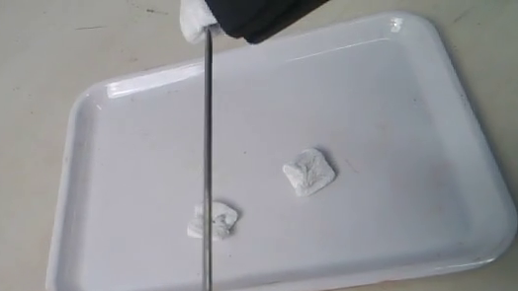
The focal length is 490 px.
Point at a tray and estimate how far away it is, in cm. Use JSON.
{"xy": [135, 138], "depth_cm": 34.6}
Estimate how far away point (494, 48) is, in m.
0.308
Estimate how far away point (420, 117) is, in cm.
29.4
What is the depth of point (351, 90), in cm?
31.7
